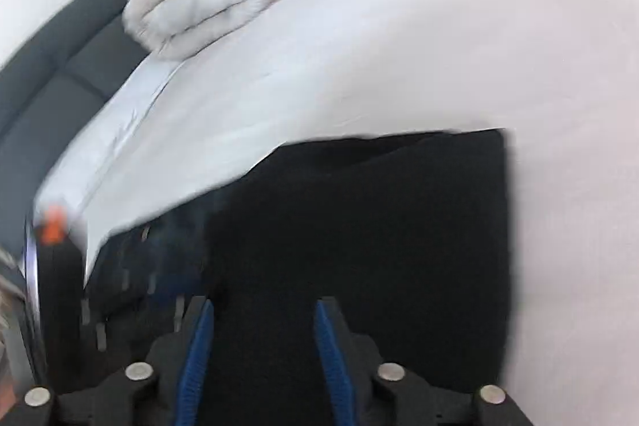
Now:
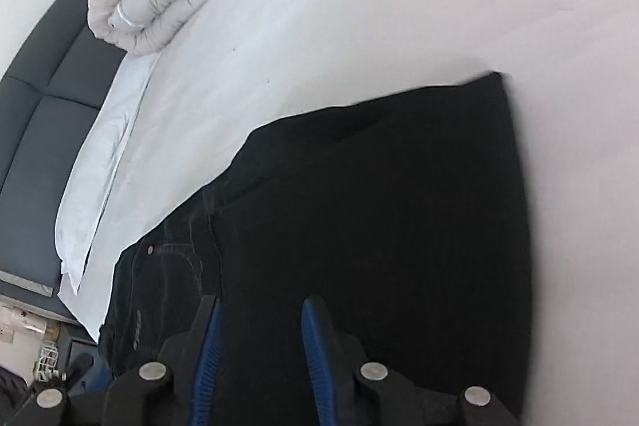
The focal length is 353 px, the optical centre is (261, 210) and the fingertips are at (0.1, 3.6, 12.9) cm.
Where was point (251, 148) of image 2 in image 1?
[270, 162]
